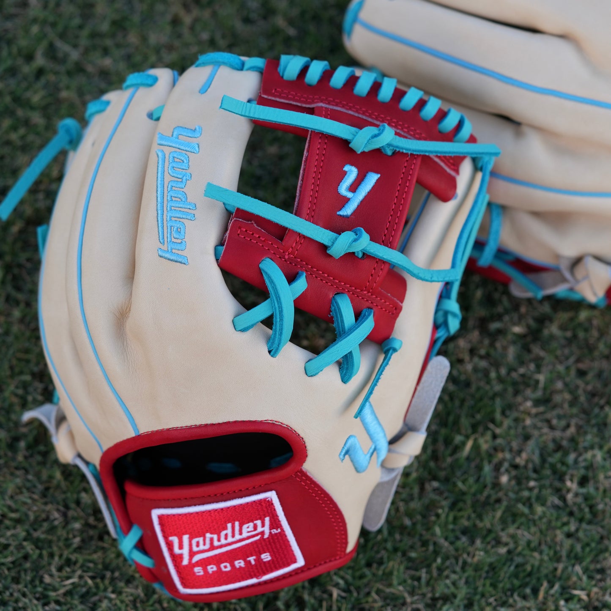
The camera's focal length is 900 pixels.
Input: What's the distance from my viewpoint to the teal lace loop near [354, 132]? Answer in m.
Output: 0.480 m
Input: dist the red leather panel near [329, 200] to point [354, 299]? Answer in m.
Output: 0.056 m
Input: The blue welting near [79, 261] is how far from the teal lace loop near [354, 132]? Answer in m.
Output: 0.168 m
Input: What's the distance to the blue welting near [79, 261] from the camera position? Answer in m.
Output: 0.500 m
